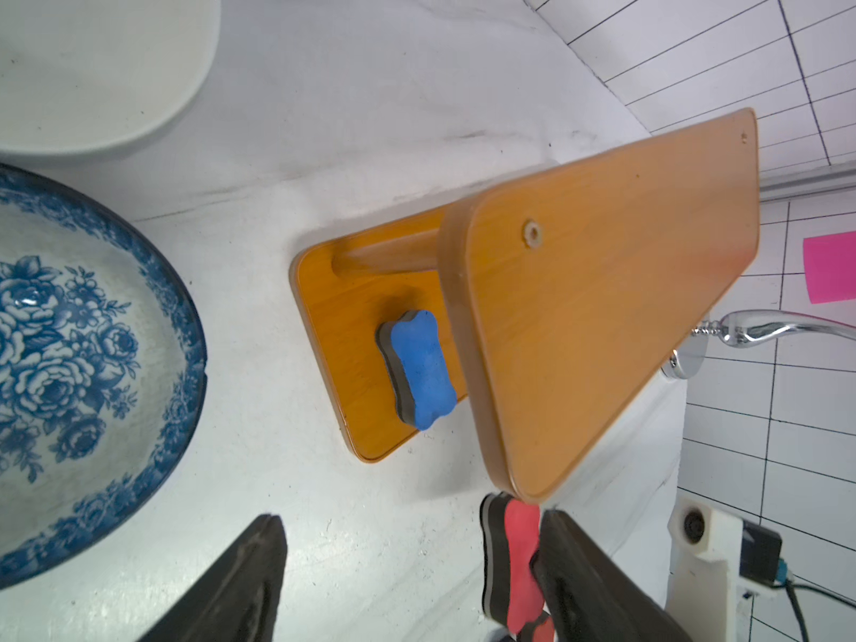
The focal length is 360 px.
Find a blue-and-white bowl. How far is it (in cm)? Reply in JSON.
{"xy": [10, 361], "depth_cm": 13.9}
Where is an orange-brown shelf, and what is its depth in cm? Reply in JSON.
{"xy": [594, 305], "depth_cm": 13.2}
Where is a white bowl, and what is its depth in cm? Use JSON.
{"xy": [37, 73], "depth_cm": 14.6}
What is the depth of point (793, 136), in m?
0.478
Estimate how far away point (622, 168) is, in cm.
13.9
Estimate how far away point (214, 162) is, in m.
0.184
